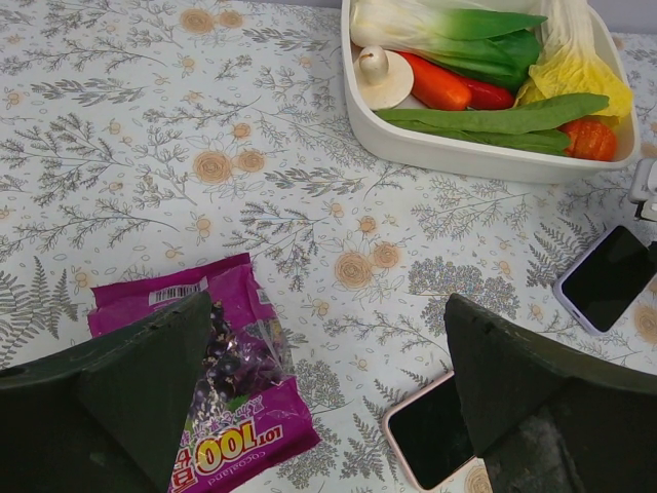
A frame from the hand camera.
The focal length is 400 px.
the purple snack bag at pixel column 240, row 412 L-R distance from jaws (inches) = left by 2.4
